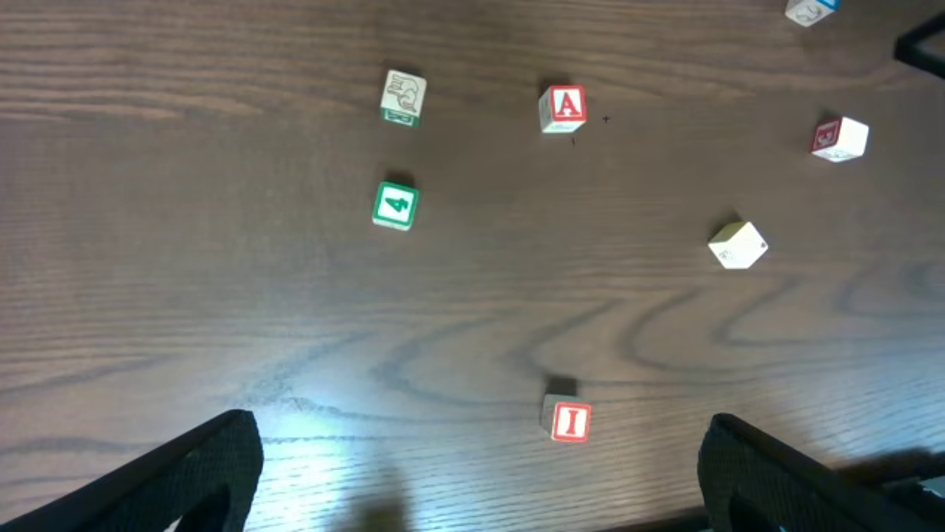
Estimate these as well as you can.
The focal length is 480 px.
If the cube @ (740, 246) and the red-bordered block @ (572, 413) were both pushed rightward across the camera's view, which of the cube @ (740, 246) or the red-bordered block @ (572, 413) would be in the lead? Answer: the cube
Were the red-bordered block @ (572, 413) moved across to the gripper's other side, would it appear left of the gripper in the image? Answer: yes
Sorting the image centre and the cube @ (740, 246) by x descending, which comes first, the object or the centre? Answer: the object
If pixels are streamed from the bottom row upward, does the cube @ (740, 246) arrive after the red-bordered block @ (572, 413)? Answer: yes
